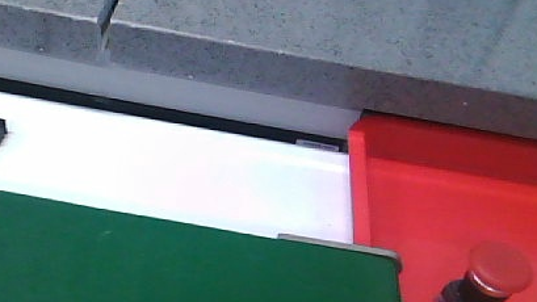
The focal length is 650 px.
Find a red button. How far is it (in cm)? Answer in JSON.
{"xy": [499, 267], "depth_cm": 39.7}
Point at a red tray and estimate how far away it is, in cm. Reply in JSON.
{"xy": [437, 188], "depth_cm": 55.4}
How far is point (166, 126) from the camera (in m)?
0.57
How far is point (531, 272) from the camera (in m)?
0.40
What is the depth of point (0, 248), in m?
0.37
